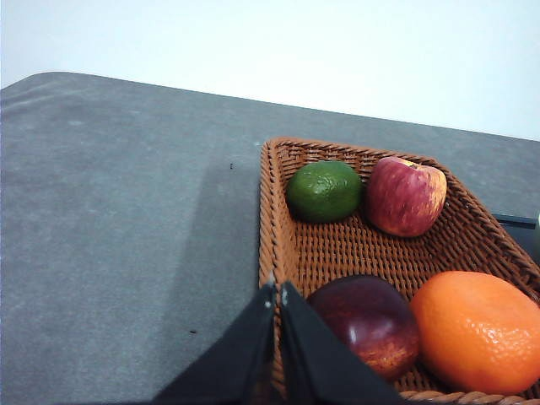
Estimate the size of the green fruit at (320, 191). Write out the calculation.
Actual size ≈ 7.1 cm
Edge pixels: (286, 194), (361, 189)
Size in pixels = √((361 - 286)² + (194 - 189)²) = 75 px
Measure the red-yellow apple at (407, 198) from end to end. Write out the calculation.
Actual size ≈ 6.7 cm
Edge pixels: (367, 188), (441, 208)
Size in pixels = √((441 - 367)² + (208 - 188)²) = 77 px
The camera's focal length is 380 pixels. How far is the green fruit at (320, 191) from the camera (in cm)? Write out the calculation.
Depth = focal length · actual size / size in pixels = 380 · 7.1 / 75 = 36.0 cm
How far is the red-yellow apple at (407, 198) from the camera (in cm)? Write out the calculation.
Depth = focal length · actual size / size in pixels = 380 · 6.7 / 77 = 33.1 cm
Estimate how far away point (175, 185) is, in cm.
41.1
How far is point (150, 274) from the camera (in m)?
0.294
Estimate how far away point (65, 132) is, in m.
0.477
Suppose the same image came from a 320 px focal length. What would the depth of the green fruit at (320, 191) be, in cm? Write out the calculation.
Depth = focal length · actual size / size in pixels = 320 · 7.1 / 75 = 30.3 cm
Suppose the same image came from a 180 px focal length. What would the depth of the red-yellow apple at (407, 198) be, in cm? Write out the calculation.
Depth = focal length · actual size / size in pixels = 180 · 6.7 / 77 = 15.7 cm
